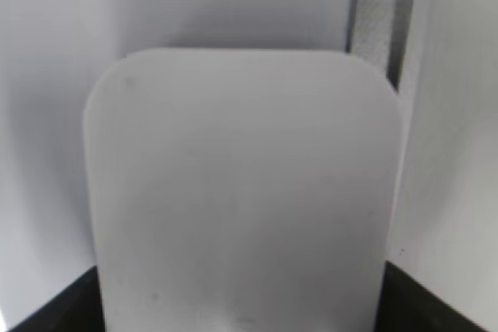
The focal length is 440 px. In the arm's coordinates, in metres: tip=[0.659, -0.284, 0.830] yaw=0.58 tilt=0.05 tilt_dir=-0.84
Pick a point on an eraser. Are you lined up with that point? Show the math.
Eraser: at (242, 235)
Where the gripper would land: (240, 293)
Offset right in the image: about -0.001 m
Offset up in the image: about 0.028 m
Image right, in the arm's axes = (cos(yaw), sin(yaw)) = (cos(0.58), sin(0.58)) = (0.836, 0.548)
Image up, in the arm's axes = (-sin(yaw), cos(yaw)) = (-0.548, 0.836)
Move = offset right * image right + offset up * image up = -0.001 * (0.836, 0.548) + 0.028 * (-0.548, 0.836) = (-0.016, 0.023) m
New position = tip + move = (0.659, -0.284) + (-0.016, 0.023) = (0.643, -0.261) m
Distance to move = sqrt((-0.016)^2 + 0.023^2) = 0.028 m
Lined up (within 0.02 m)? 0.028 >= 0.02, so no
